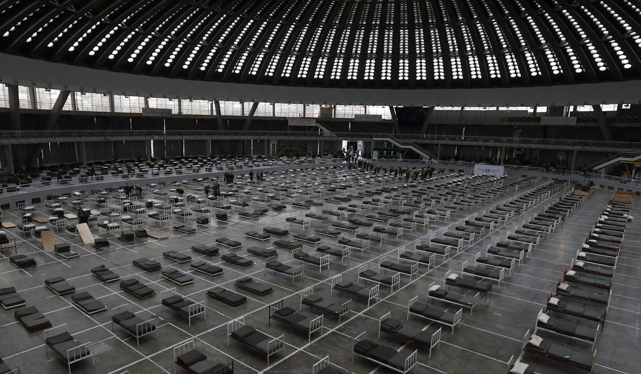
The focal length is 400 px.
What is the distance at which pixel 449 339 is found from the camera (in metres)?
12.1

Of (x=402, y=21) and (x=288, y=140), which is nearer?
(x=402, y=21)

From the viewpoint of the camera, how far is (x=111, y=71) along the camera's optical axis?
4835 centimetres

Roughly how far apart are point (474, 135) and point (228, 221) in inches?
2261

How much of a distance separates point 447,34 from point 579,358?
167 feet

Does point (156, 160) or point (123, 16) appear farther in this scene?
point (156, 160)

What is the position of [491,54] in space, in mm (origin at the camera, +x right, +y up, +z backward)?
(23367, 18214, -53559)

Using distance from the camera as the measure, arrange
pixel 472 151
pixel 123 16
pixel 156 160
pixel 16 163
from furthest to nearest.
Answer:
pixel 472 151 → pixel 156 160 → pixel 16 163 → pixel 123 16

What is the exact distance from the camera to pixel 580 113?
6091cm

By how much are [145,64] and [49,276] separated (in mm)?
41711

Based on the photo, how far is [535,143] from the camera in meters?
58.1

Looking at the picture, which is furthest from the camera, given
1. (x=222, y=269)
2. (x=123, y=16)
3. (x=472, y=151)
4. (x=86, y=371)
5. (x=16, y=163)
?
(x=472, y=151)

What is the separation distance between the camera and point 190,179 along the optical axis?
4255 centimetres

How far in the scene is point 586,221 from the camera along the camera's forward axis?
92.7ft

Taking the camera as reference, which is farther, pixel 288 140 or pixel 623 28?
pixel 288 140

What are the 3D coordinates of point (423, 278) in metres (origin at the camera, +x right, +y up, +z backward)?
(4.42, -3.90, -17.10)

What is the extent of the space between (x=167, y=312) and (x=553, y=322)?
41.1ft

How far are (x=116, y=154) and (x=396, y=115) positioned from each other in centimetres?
4654

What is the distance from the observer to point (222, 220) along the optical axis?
2575 centimetres

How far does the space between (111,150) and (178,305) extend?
51.1m

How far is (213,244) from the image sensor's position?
2099cm

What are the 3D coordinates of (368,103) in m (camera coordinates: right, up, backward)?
(8.06, 14.03, -66.00)

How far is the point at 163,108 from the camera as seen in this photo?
6227 centimetres
